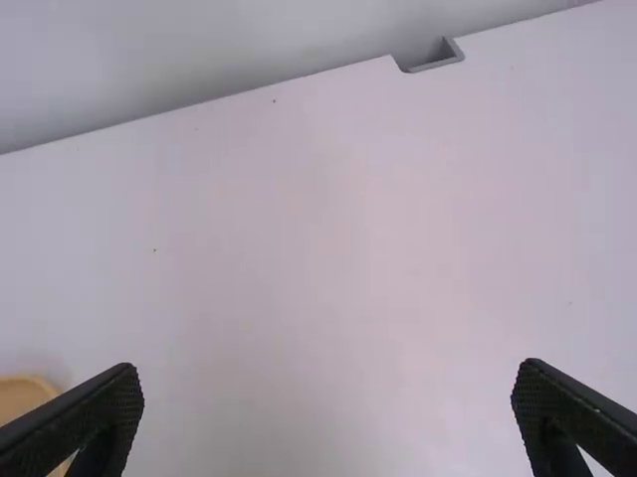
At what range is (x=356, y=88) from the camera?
1.158 ft

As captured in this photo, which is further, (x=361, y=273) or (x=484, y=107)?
(x=484, y=107)

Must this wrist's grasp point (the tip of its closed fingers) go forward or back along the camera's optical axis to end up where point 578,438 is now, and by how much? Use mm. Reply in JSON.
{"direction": "back", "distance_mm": 23}

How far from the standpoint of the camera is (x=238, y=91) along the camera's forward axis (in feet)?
1.234

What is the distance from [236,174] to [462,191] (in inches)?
7.07

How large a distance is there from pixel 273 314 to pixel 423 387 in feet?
0.352

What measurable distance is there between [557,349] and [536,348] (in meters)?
0.014

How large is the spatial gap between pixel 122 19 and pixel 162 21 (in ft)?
0.091

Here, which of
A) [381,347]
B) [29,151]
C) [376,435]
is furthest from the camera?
[29,151]

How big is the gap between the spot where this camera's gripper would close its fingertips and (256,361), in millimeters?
166

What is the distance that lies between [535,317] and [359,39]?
29.2cm

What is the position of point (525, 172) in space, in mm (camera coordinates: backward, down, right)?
(-312, -57, 160)

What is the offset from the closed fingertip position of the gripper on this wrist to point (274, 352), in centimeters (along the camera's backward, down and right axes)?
(-15.7, 3.7, -3.5)

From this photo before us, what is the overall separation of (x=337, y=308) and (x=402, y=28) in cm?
28.6

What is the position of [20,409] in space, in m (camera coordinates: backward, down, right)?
(-0.232, 0.101, -0.185)

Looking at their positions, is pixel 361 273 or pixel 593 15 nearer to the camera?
pixel 361 273

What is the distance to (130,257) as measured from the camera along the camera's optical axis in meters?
0.280

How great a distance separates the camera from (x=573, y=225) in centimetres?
29.1

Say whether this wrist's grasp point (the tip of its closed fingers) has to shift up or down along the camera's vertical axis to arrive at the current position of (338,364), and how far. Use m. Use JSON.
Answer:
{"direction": "down", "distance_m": 0.044}

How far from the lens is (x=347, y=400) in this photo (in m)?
0.239

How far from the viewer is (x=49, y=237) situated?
28.7 centimetres

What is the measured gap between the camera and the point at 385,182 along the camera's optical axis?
1.011 ft

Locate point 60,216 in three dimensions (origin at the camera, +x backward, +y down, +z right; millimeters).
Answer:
(-295, -20, -205)

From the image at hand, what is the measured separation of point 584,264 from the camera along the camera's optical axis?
0.278 meters

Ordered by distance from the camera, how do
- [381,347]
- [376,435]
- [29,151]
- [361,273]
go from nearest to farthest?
[376,435] → [381,347] → [361,273] → [29,151]

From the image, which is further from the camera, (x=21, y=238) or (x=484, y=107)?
(x=484, y=107)

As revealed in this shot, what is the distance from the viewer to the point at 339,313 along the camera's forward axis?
10.33 inches
